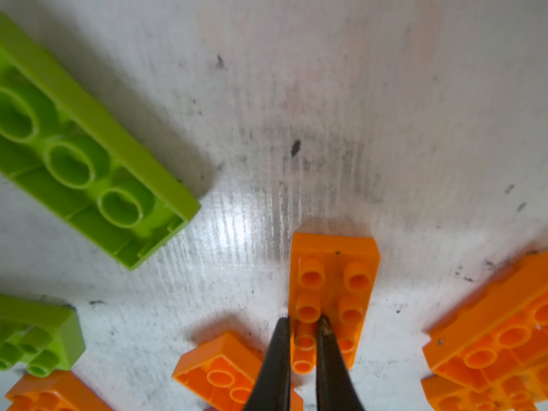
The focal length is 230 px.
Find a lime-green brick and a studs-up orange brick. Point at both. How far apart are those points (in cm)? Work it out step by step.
Lime-green brick: at (46, 134), depth ~ 6.3 cm
Studs-up orange brick: at (334, 264), depth ~ 8.5 cm
Offset across the image ~ 9.1 cm
Depth offset = 8.5 - 6.3 = 2.2 cm
Total distance = sqrt(offset across the image**2 + depth offset**2) = sqrt(9.1**2 + 2.2**2) = 9.4 cm
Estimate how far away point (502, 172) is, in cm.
8.3
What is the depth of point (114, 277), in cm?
10.0
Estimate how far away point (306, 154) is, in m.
0.079
